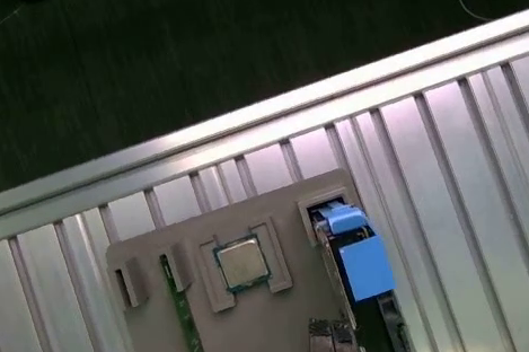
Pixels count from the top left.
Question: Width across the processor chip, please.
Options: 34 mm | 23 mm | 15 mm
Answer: 34 mm

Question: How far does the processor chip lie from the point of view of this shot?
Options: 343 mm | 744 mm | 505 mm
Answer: 343 mm

